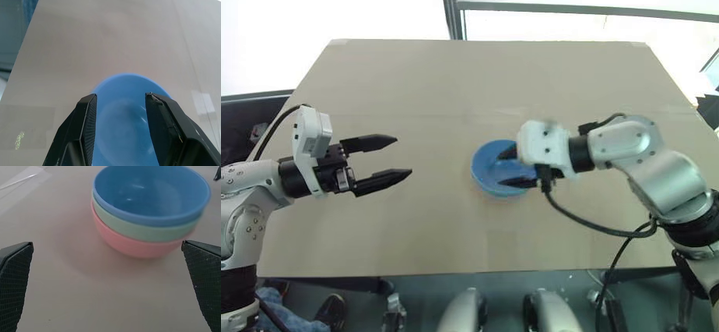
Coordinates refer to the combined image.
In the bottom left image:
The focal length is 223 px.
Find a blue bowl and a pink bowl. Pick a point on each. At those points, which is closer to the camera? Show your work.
Blue bowl: at (149, 192), depth: about 30.4 cm
Pink bowl: at (131, 244), depth: about 23.1 cm
Depths: 23.1 < 30.4
Answer: pink bowl
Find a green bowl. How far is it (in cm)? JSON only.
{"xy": [143, 229], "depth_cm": 21.4}
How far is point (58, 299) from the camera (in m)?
0.238
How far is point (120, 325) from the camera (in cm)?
22.0
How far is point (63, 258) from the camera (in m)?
0.277
